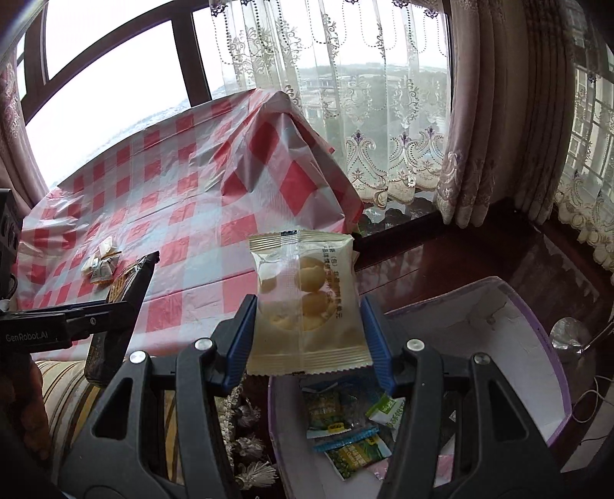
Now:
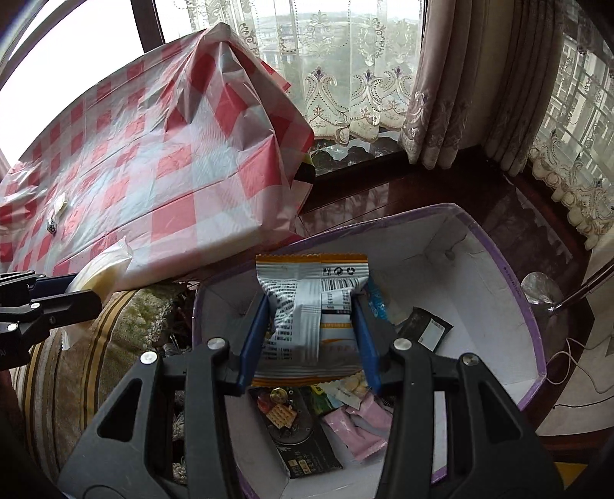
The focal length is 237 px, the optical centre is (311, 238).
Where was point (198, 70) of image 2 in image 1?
[259, 138]
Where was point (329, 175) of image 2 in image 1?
[367, 239]
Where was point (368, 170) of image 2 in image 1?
[404, 232]
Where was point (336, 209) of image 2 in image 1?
[372, 270]
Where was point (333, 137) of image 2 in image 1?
[371, 200]
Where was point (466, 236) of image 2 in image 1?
[505, 304]
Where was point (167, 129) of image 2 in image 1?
[224, 193]
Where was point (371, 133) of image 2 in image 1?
[407, 195]
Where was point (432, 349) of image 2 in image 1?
hidden
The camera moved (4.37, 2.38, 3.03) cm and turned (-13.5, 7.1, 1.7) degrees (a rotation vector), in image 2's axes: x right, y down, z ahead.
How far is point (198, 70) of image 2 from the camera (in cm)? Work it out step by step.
In image 1: (259, 138)
Lens distortion: too large to triangulate
Depth ≈ 26.3 cm
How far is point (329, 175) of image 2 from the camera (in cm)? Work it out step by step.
In image 1: (367, 239)
Lens distortion: small
With the camera's turn undone = (367, 239) rotated by (13.5, -7.1, -1.7) degrees = (337, 181)
Shift in x = 337 - 329 = 8 px, too small to triangulate
Depth ≈ 104.3 cm
